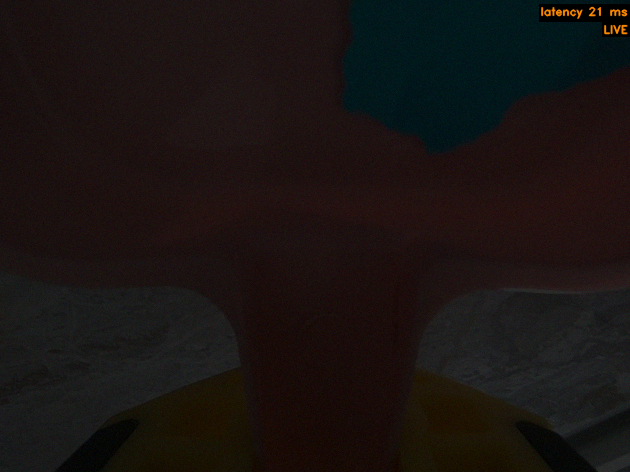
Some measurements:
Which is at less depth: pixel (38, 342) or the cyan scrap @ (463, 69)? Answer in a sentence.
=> In the depth comparison of pixel (38, 342) and the cyan scrap @ (463, 69), the closer one is the cyan scrap @ (463, 69).
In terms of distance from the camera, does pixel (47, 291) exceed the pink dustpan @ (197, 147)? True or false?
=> true
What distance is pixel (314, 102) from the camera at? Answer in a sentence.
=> The distance from the camera to pixel (314, 102) comes out to 8.0 centimeters.
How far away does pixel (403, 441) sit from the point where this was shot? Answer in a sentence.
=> The photo places pixel (403, 441) at a depth of 5.9 centimeters.
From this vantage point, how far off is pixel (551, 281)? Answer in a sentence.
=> The distance from the camera to pixel (551, 281) comes out to 5.3 centimeters.
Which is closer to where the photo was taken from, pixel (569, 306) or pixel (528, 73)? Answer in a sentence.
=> Between pixel (569, 306) and pixel (528, 73), the lens is nearest to pixel (528, 73).
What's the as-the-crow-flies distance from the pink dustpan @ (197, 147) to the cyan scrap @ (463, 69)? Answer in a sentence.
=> The vector from the pink dustpan @ (197, 147) to the cyan scrap @ (463, 69) has a length of 5.7 centimeters.
